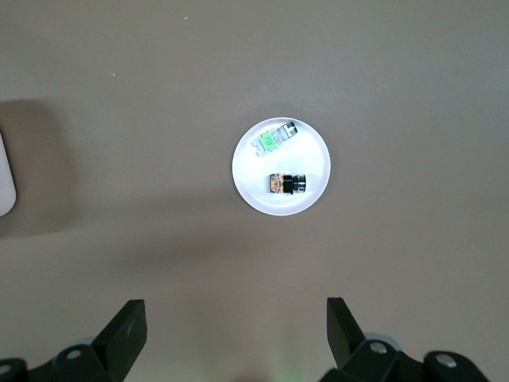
end effector centering move for the switch at 285,184: right 6.9 centimeters and up 2.7 centimeters
camera-to-switch at 285,184 distance: 57.0 centimeters
